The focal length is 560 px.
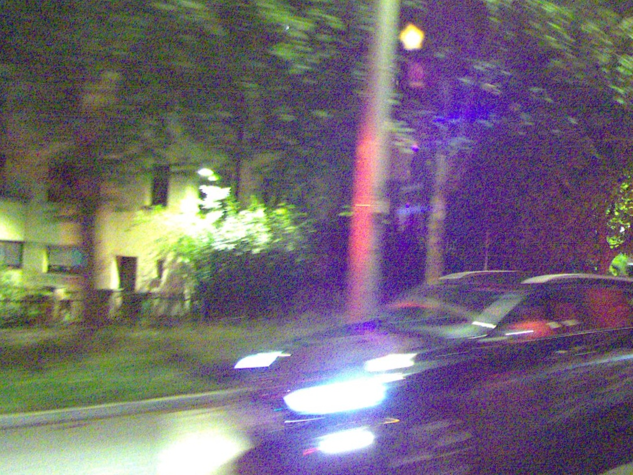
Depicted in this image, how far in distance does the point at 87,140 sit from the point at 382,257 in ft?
29.8

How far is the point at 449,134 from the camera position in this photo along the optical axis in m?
9.97

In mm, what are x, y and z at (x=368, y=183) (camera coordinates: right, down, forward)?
(740, -713, 7750)

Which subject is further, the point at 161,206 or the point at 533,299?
the point at 161,206

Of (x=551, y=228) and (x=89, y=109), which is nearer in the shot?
(x=89, y=109)

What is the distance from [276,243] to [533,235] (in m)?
6.92

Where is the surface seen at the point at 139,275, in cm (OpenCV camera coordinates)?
(-510, 111, 1736)

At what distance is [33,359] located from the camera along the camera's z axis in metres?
6.74

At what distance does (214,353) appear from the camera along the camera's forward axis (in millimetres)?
7751

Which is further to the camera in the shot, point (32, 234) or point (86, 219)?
point (32, 234)

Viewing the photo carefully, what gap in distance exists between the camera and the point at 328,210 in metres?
17.1

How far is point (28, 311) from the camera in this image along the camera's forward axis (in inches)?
636

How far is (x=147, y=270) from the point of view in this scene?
56.5 feet

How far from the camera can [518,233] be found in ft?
51.0

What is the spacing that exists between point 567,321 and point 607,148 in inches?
560

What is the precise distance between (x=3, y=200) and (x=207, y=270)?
8063 millimetres

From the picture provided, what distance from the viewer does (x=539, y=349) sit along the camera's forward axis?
3934 millimetres

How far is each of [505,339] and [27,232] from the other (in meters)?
18.9

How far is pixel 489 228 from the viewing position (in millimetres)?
15068

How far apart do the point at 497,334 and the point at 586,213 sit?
13.5 metres

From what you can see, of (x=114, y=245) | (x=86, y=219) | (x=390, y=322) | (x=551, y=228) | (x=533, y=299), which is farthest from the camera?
(x=114, y=245)

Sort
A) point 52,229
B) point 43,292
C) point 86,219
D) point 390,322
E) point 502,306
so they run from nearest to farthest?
point 502,306
point 390,322
point 86,219
point 43,292
point 52,229

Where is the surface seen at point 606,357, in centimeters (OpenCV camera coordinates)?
(241, 96, 434)
